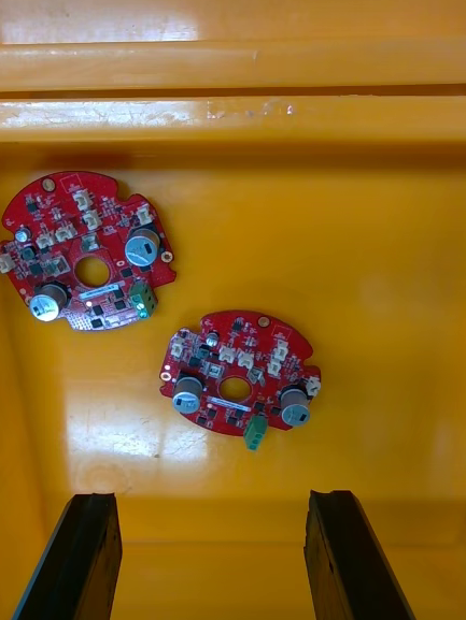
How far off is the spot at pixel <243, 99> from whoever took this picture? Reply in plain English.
The spot at pixel <243, 99> sits about 15.2 cm away.
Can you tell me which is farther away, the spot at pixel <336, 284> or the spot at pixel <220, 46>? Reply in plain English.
I think the spot at pixel <336, 284>.
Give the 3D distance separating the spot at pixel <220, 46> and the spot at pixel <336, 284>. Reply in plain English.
approx 13.8 cm
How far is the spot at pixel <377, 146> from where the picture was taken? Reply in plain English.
The spot at pixel <377, 146> sits about 19.6 cm away.
